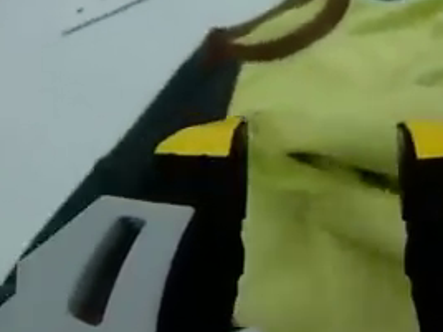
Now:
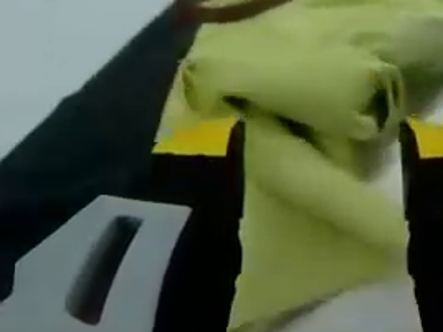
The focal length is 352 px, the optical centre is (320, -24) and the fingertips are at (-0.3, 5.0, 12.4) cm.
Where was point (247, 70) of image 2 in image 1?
[307, 118]
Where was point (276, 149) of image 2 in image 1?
[358, 201]
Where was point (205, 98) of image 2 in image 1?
[271, 158]
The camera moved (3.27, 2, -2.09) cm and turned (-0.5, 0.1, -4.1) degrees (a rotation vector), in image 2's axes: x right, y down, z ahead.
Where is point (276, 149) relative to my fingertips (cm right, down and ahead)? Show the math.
Same point in image 1: (358, 201)
Lens distortion: too large to triangulate
Estimated depth ≈ 16.6 cm
Right of the camera ≈ -2.3 cm
Down from the camera ≈ 9.0 cm
From the fingertips = (right, down, depth) - fingertips = (-2.3, 9.0, 16.6) - (-0.3, 5.0, 12.4) = (-2.0, 4.0, 4.2) cm
Between the fingers? no
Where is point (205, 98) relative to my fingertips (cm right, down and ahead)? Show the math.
Same point in image 1: (271, 158)
Lens distortion: significant, but it mostly cancels in the depth
Corrected for the turn = (271, 158) rotated by (0.5, -0.1, 4.1) degrees = (258, 150)
Disparity in x = 258 - 205 = 53 px
Pixels from centre = 258 - 320 = -62 px
Depth = (focal length · move right - pixels from centre · move ahead) / disparity = (352 · 3.27 - (-62) · (-2.09)) / 53 = (1151.04 - 129.58) / 53 = 1021.46 / 53 = 19.3 cm
Right of the camera ≈ -6.8 cm
Down from the camera ≈ 7.3 cm
From the fingertips = (right, down, depth) - fingertips = (-6.8, 7.3, 19.3) - (-0.3, 5.0, 12.4) = (-6.5, 2.3, 6.9) cm
Between the fingers? no
